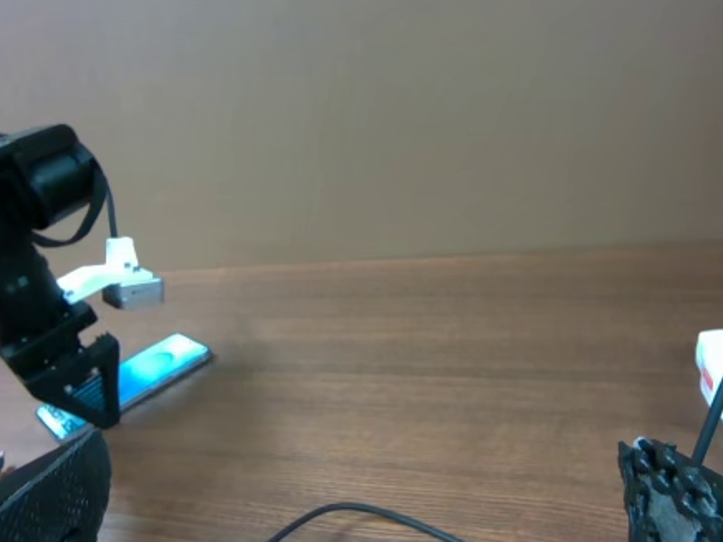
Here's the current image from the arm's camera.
Pixel 718,443 is how far from the camera (cm)? The camera is 32 centimeters from pixel 718,443.
Pixel 451,126 is how far from the camera (cm)? The camera is 57 centimeters from pixel 451,126.
Pixel 461,146 is how far from the camera (cm)? The camera is 58 centimeters from pixel 461,146.
